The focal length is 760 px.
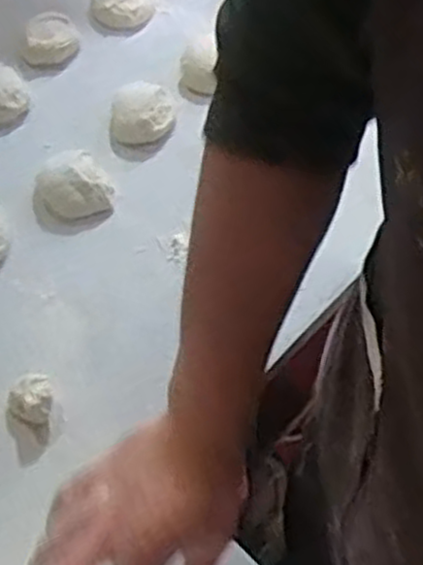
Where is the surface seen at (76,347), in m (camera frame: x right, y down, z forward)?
(-0.118, 0.054, 0.673)

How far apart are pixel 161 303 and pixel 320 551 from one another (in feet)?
0.773

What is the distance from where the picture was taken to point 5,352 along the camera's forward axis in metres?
0.672

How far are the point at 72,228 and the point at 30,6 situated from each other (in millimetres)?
396

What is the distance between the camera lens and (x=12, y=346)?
674mm

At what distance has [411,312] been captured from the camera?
31.3 centimetres

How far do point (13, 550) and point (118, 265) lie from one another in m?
0.252

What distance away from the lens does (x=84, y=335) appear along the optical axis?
67.8 centimetres

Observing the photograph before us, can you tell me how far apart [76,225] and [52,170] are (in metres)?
0.060

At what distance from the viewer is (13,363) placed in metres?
0.667

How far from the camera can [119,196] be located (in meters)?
0.757

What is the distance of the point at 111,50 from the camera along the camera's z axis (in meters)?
0.867

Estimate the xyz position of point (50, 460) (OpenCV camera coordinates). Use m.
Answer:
(-0.128, 0.138, 0.628)

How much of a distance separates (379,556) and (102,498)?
183 millimetres

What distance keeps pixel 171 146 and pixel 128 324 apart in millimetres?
214

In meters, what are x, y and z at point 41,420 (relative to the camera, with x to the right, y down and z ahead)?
(-0.138, 0.110, 0.638)

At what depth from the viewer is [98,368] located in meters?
0.663

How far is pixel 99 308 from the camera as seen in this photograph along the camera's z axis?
0.692 meters
